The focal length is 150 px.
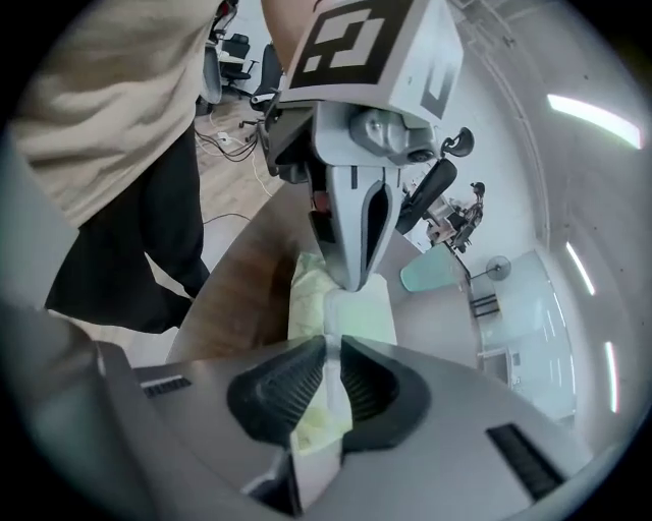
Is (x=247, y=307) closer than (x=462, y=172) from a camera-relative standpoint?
Yes

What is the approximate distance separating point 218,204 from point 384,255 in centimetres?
118.8

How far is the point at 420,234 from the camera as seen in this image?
3.767 feet

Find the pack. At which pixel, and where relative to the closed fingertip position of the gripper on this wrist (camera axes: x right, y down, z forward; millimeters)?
(305,296), offset (-17, -18, 40)

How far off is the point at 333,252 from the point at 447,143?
1083 millimetres

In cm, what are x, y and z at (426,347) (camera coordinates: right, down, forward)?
(19.4, 17.5, 25.5)

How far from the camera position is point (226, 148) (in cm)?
116.8

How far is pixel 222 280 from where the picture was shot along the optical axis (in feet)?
0.44

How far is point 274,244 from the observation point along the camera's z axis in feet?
0.60

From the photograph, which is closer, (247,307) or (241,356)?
(241,356)

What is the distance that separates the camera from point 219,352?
110 millimetres

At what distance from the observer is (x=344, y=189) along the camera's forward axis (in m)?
0.08

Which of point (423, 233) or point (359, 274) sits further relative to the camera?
point (423, 233)

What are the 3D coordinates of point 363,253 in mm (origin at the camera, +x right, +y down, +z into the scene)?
(26, -5, 117)

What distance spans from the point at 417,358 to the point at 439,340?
341 mm

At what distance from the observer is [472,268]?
147.95 inches

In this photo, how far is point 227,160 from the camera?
1.12m

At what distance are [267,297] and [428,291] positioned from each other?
374 millimetres
